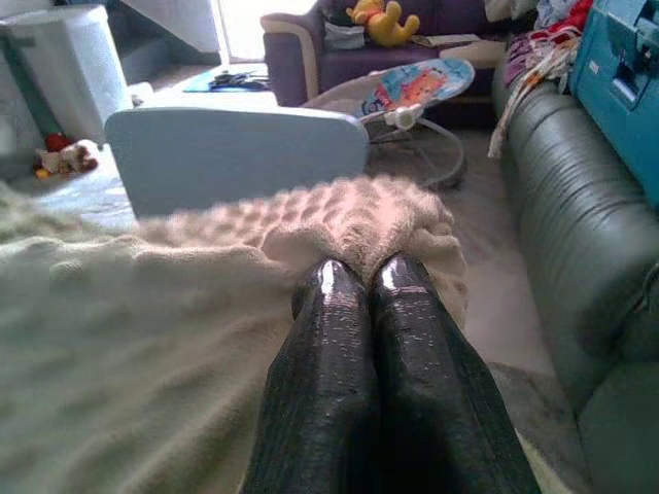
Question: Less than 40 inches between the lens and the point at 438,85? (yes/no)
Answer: No.

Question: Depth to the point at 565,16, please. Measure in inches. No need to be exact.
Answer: About 48 inches.

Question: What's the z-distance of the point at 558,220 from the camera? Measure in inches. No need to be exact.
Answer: About 32 inches.

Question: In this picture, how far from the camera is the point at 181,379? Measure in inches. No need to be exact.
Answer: About 4 inches.

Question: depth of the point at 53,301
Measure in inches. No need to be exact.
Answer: About 5 inches.

